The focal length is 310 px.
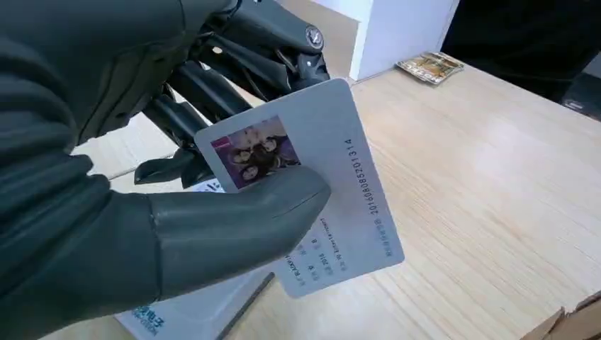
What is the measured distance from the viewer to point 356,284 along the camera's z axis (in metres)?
0.219

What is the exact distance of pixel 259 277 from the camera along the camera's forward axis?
204 millimetres

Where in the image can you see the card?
(347,205)

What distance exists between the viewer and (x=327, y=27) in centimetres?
63.2

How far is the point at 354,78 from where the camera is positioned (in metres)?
0.448

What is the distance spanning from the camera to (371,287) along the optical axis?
0.714 feet

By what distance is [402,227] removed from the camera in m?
0.262

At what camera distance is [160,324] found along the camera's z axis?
7.04 inches

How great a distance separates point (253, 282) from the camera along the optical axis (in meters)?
0.201
